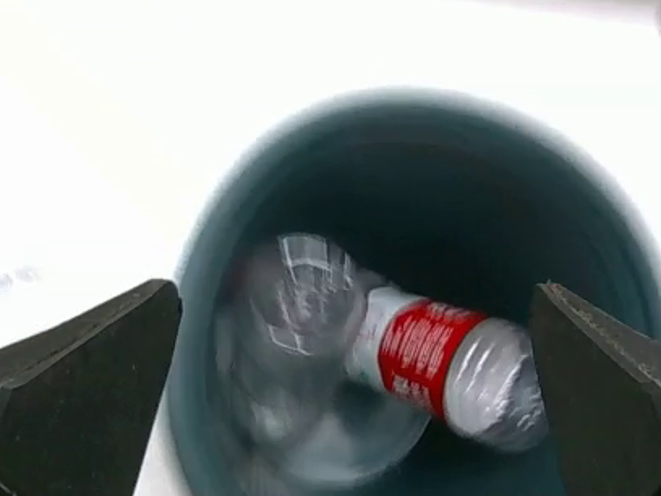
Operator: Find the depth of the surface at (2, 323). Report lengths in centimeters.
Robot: 47.2 cm
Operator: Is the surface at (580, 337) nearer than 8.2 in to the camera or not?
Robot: yes
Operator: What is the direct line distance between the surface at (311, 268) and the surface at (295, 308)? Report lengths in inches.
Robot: 0.9 in
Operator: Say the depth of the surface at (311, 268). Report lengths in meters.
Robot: 0.328 m
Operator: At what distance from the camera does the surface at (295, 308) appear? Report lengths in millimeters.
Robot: 331 mm
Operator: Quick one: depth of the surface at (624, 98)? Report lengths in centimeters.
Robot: 63.2 cm
